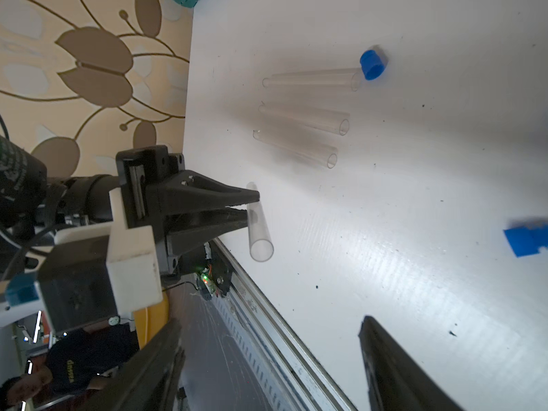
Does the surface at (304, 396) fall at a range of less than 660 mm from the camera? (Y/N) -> Y
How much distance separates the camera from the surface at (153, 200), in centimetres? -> 17 cm
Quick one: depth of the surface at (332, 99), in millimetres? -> 238 mm
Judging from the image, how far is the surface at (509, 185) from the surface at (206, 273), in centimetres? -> 46 cm
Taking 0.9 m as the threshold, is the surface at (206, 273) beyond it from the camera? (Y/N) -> N
